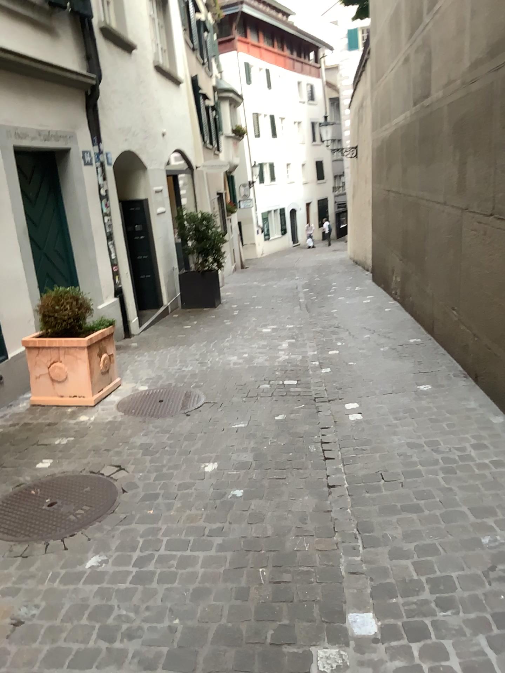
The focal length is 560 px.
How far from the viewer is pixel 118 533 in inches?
104

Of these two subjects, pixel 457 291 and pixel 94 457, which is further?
pixel 457 291

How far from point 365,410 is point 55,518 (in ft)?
7.06

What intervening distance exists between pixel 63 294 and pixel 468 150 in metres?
3.28

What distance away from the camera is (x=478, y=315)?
13.4 ft

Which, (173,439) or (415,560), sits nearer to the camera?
(415,560)

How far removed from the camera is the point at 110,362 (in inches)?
195

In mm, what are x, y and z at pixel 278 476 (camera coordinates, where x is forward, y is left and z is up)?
(3115, -141, -787)

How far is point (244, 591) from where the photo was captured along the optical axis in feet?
7.19

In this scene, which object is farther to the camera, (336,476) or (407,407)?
(407,407)

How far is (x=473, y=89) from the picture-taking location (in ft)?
12.6

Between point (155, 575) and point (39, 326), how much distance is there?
2837 millimetres

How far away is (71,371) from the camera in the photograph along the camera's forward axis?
177 inches

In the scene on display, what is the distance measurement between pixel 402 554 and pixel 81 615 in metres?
1.30

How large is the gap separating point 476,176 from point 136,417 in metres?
2.99

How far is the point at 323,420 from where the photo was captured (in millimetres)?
3848

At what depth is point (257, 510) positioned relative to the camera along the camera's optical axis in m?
2.77

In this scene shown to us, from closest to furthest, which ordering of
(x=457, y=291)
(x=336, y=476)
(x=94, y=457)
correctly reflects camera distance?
(x=336, y=476), (x=94, y=457), (x=457, y=291)

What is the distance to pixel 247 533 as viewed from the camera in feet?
8.45

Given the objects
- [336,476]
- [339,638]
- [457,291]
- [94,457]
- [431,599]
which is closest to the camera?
[339,638]

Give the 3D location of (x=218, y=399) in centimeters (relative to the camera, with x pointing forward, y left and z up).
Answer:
(444, 28, -52)

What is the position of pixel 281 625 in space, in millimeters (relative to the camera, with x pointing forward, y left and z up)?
(1998, -100, -1040)

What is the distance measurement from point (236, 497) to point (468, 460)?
1.27 meters
